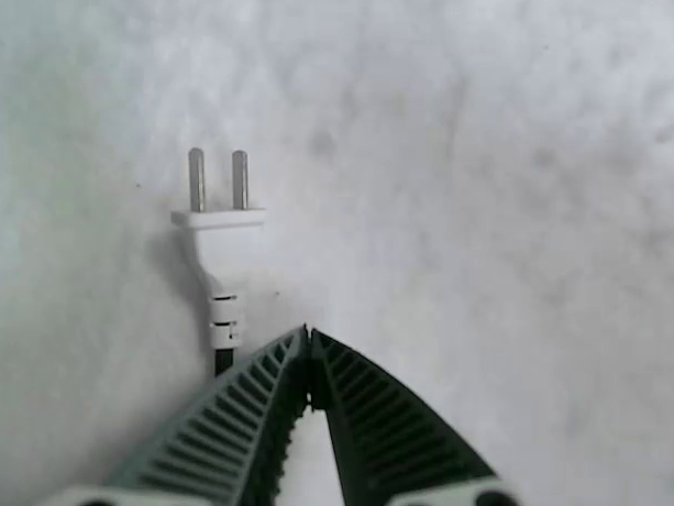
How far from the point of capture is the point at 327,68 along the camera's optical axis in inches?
5.25

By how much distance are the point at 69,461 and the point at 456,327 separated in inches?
4.02

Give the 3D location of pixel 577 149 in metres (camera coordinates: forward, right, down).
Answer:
(0.133, 0.063, -0.027)

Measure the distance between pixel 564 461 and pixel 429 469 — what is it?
6.3cm

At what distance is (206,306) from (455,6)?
0.341 feet

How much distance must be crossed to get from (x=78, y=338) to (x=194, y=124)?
0.204 feet

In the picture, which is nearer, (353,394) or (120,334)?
(353,394)

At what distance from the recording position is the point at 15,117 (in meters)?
0.131

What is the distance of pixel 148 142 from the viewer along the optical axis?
131 millimetres

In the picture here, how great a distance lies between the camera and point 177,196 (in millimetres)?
130

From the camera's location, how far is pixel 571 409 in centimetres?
12.8

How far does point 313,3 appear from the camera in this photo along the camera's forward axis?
0.442 ft

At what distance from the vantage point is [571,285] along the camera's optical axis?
0.130 meters

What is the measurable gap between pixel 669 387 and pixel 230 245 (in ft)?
0.380

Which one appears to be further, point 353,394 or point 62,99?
point 62,99

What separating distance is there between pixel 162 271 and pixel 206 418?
48 millimetres

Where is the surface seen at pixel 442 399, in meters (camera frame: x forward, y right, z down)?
(0.127, 0.026, 0.037)

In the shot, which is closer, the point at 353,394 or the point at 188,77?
the point at 353,394

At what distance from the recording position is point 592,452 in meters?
0.128

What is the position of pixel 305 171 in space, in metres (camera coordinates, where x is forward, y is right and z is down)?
(0.131, -0.008, -0.022)

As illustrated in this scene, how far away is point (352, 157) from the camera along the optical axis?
0.132 meters
